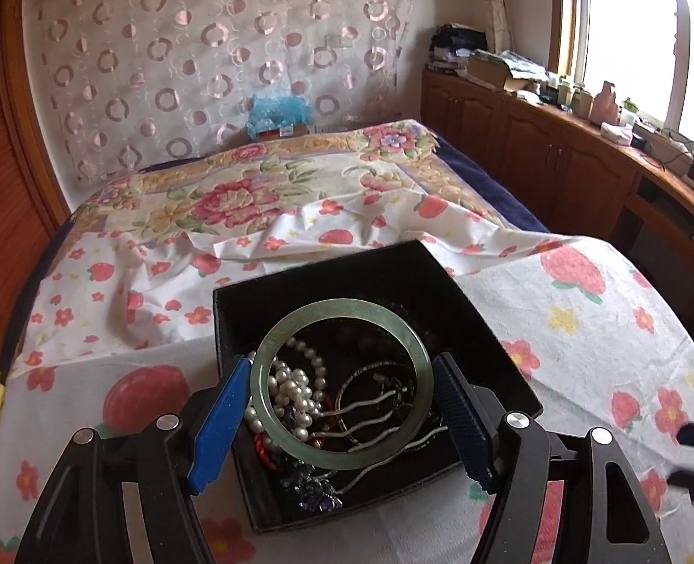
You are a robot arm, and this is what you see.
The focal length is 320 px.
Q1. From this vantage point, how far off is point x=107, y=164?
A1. 55.8 inches

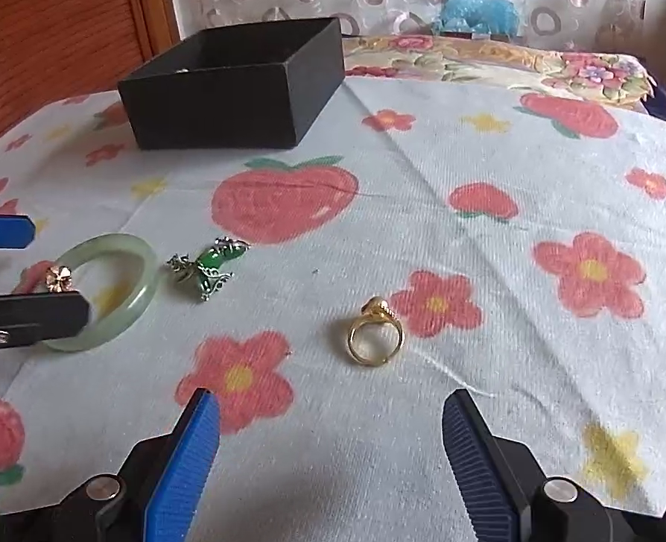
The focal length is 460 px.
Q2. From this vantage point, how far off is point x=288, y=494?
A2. 5.0 inches

